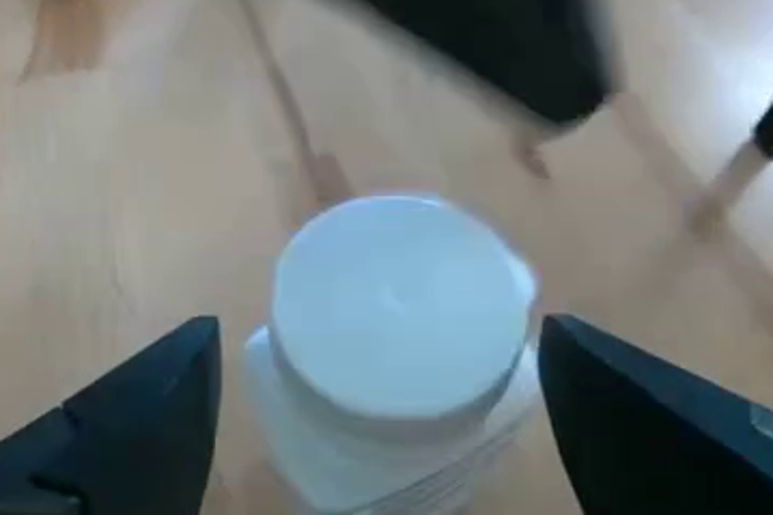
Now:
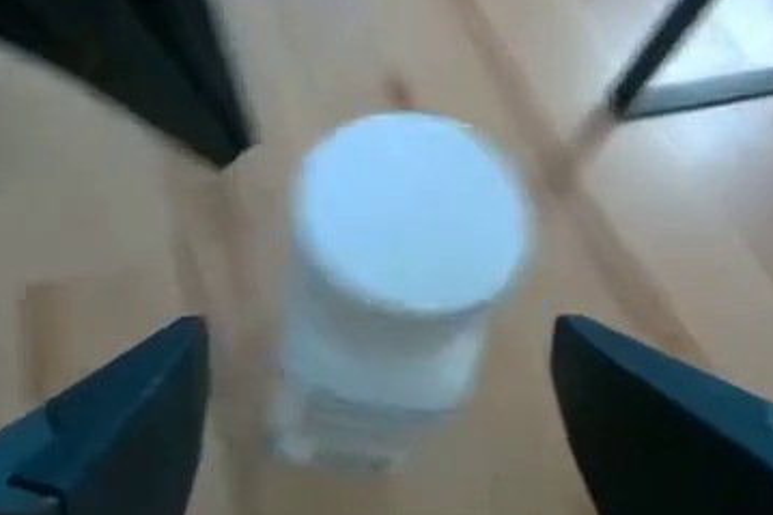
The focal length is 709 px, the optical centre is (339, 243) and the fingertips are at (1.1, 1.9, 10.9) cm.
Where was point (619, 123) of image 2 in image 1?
[768, 162]
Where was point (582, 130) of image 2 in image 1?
[727, 172]
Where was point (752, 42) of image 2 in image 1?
out of view
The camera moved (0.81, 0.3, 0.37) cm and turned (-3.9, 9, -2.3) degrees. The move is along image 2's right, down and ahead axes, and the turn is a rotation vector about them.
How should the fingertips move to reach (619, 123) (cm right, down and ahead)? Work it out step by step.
Match in image 1: (768, 162)
Lens distortion: small, but the parallax is too slight for a reliable depth
Depth ≈ 24.9 cm
Right of the camera = (x - centre x) * depth / focal length = (619 - 339) * 24.9 / 709 = 9.8 cm
Down from the camera = (y - centre y) * depth / focal length = (123 - 243) * 24.9 / 709 = -4.2 cm
Offset = (right, down, depth) - fingertips = (9.8, -4.2, 24.9) - (1.1, 1.9, 10.9) = (8.7, -6.1, 14.0) cm
If I closed now, would that point be between the fingertips? no
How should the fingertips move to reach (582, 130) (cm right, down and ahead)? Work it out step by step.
Match in image 1: (727, 172)
Lens distortion: small, but the parallax is too slight for a reliable depth
Depth ≈ 24.5 cm
Right of the camera = (x - centre x) * depth / focal length = (582 - 339) * 24.5 / 709 = 8.4 cm
Down from the camera = (y - centre y) * depth / focal length = (130 - 243) * 24.5 / 709 = -3.9 cm
Offset = (right, down, depth) - fingertips = (8.4, -3.9, 24.5) - (1.1, 1.9, 10.9) = (7.3, -5.8, 13.6) cm
If I closed now, would that point be between the fingertips? no
